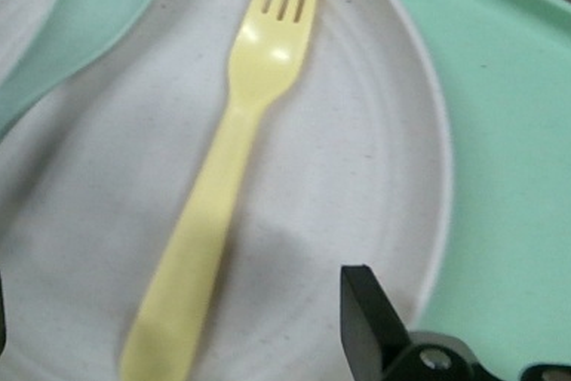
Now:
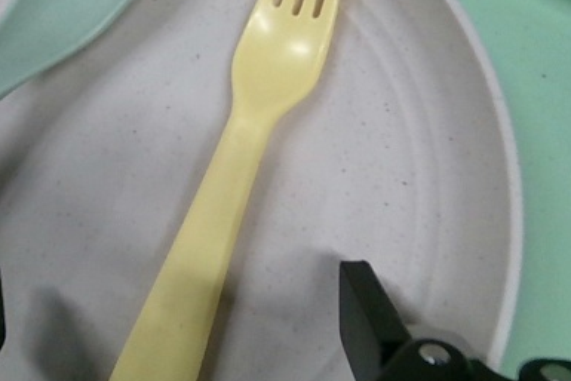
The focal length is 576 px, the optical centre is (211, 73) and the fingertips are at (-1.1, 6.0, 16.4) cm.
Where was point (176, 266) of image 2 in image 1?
[187, 226]
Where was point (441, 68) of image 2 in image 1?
[395, 65]
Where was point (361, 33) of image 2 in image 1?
[333, 34]
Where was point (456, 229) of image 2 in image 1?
[405, 192]
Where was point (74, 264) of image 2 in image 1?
[106, 226]
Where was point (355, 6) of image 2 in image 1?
[328, 12]
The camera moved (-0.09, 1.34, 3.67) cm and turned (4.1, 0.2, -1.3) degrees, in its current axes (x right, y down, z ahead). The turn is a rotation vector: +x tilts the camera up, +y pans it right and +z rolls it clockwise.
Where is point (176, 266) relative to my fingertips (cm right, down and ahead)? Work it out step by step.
Same point in image 1: (187, 226)
Lens distortion: small
With the camera's turn undone = (187, 226) rotated by (-4.1, -0.2, 1.3) degrees = (180, 270)
Shift in x = 180 - 176 = 4 px, too small to triangulate
Estimated depth: about 15.4 cm
Right of the camera = (x - centre x) * depth / focal length = (176 - 211) * 15.4 / 576 = -0.9 cm
Down from the camera = (y - centre y) * depth / focal length = (266 - 73) * 15.4 / 576 = 5.2 cm
Offset = (right, down, depth) - fingertips = (-0.9, 5.2, 15.4) - (-1.1, 6.0, 16.4) = (0.2, -0.8, -1.0) cm
Would the fingertips close on that exact spot? yes
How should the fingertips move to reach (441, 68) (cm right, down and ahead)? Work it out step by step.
Same point in image 1: (395, 65)
Lens distortion: small
With the camera's turn undone = (395, 65) rotated by (-4.1, -0.2, 1.3) degrees = (393, 110)
Shift in x = 393 - 441 = -48 px
Pixels from centre = 393 - 211 = 182 px
Depth = (focal length * move right - pixels from centre * move ahead) / shift = (576 * (-0.09) - 182 * 3.67) / (-48) = (-51.84 - 667.94) / (-48) = -719.78 / (-48) = 15.0 cm
Right of the camera = (x - centre x) * depth / focal length = (441 - 211) * 15.0 / 576 = 6.0 cm
Down from the camera = (y - centre y) * depth / focal length = (68 - 73) * 15.0 / 576 = -0.1 cm
Offset = (right, down, depth) - fingertips = (6.0, -0.1, 15.0) - (-1.1, 6.0, 16.4) = (7.1, -6.1, -1.4) cm
Would the fingertips close on that exact spot? no
